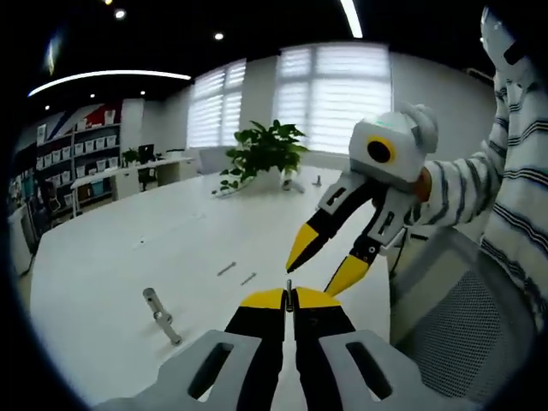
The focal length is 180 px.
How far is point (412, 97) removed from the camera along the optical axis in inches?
62.25

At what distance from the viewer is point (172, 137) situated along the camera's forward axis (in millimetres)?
3798

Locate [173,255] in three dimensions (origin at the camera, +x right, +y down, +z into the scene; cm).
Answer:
(-25.9, 10.5, 35.0)

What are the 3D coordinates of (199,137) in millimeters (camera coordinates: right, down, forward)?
(-1857, -1556, 3371)

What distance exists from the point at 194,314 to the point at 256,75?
3317mm

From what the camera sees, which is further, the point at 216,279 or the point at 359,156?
the point at 216,279

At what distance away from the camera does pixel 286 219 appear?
58.9 cm

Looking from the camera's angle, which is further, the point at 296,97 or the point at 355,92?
the point at 296,97

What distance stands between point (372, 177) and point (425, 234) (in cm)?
261.5

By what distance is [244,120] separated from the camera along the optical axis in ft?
9.043

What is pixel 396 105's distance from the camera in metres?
1.730

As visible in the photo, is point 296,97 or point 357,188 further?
point 296,97

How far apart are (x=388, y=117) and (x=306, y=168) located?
1.720 meters

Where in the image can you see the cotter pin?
(288, 289)

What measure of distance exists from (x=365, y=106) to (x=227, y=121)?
2.387 meters

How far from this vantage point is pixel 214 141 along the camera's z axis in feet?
10.546

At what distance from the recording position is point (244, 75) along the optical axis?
2.527 m

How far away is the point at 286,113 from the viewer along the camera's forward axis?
2.445 metres
